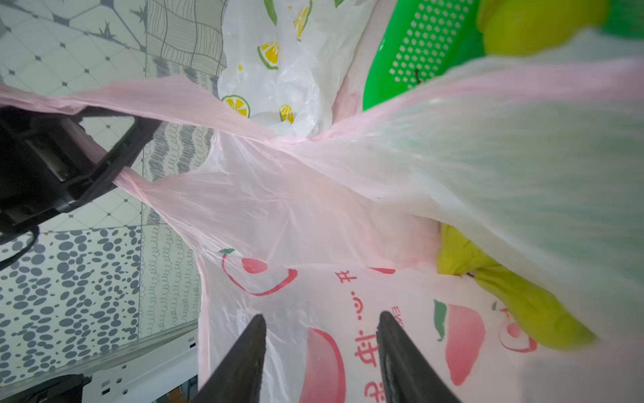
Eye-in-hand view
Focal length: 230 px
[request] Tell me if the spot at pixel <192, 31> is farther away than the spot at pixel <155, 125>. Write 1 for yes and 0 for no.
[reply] 1
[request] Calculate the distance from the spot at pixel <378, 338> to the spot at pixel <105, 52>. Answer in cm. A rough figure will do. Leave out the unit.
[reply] 61
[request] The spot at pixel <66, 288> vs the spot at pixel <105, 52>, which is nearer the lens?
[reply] spot at pixel <105, 52>
